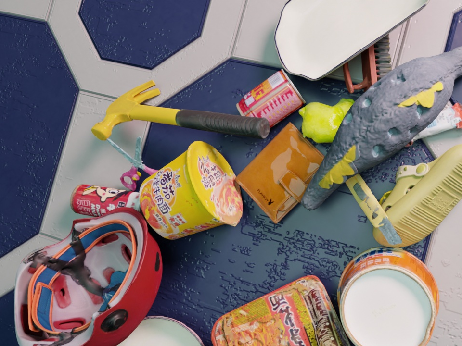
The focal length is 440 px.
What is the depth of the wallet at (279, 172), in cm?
70.4
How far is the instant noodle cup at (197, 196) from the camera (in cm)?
68.7
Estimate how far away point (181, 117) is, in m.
0.680
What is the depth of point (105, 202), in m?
0.729
